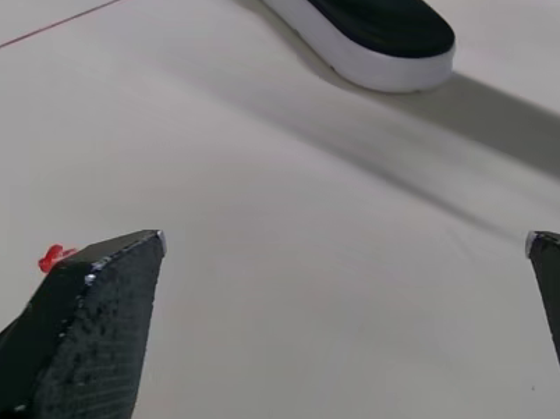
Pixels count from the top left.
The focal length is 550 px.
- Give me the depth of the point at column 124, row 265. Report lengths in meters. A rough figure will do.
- 0.08 meters
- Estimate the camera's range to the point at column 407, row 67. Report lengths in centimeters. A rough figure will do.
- 30 centimeters
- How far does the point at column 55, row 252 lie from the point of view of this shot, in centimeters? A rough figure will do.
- 20 centimeters
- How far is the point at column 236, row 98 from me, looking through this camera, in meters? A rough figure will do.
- 0.30 meters
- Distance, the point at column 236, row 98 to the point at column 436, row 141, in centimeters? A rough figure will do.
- 11 centimeters
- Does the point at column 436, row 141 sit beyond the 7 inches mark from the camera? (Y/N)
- Y
